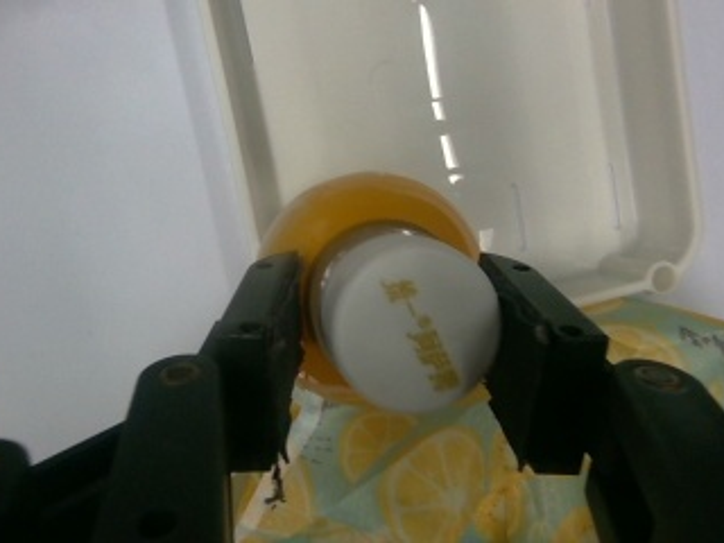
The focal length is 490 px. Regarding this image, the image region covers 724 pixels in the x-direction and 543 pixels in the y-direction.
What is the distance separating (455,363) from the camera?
8.8cm

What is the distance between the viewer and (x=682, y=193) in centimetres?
24.0

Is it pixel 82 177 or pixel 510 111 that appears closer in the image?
pixel 82 177

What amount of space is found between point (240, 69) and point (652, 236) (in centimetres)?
22.2

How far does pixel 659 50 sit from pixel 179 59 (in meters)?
0.223

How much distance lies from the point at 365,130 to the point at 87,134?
0.131m

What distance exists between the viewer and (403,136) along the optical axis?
24.6 centimetres

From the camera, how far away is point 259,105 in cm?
23.2

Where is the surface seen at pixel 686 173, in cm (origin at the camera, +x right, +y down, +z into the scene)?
(15.1, -4.6, 23.6)

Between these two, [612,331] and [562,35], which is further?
[562,35]

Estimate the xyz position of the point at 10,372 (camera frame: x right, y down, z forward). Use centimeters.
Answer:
(-16.8, 4.8, 22.6)

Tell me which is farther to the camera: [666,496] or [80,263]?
[80,263]

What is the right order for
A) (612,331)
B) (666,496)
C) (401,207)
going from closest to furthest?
(666,496) < (401,207) < (612,331)

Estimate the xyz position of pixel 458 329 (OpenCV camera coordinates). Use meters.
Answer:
(0.017, 0.010, 0.088)

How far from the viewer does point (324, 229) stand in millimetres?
118

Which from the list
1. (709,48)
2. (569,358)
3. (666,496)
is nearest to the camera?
(666,496)

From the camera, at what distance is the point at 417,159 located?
0.813ft

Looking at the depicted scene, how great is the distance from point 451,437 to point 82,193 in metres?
0.195

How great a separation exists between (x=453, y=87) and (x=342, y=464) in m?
0.184

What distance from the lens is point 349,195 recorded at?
0.122m

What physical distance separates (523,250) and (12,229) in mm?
251

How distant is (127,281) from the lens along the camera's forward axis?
0.231m

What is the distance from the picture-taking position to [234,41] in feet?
0.747
